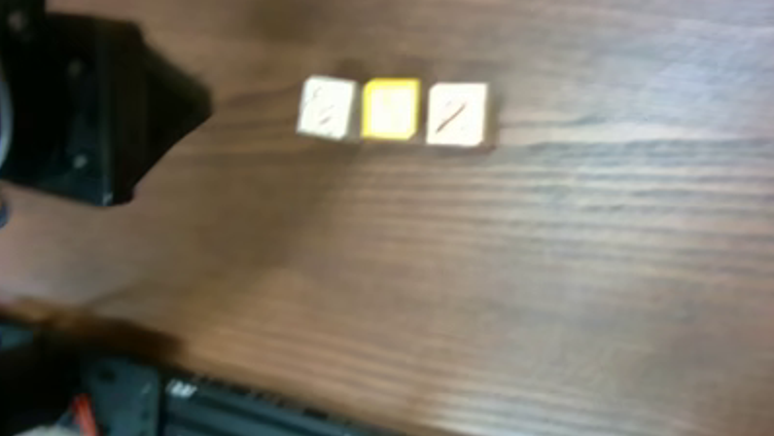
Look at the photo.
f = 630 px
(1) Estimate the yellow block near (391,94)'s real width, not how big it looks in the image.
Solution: ~3.1 centimeters
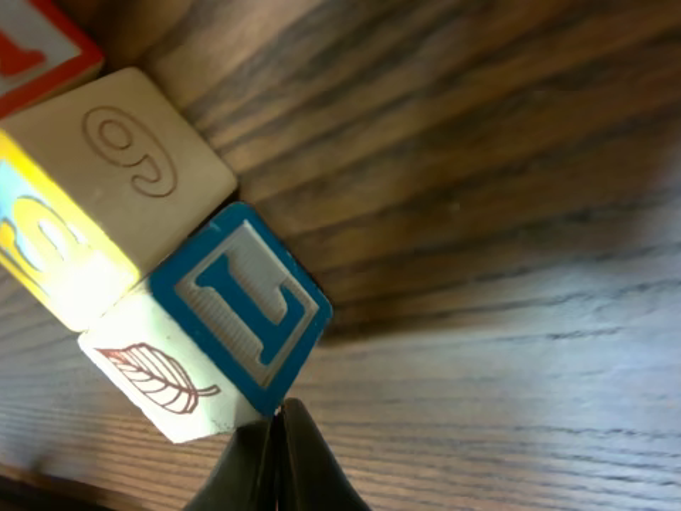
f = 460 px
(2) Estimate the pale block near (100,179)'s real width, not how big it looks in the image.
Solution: ~4.1 centimeters
